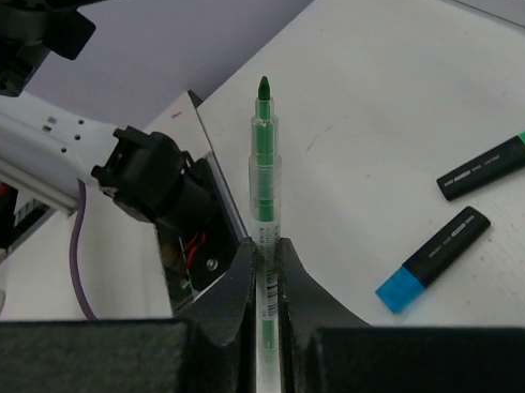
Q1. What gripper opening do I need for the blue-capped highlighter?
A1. 0.024 meters

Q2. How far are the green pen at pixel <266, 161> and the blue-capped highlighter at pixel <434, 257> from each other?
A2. 0.248 meters

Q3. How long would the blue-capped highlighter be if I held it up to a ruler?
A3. 0.103 meters

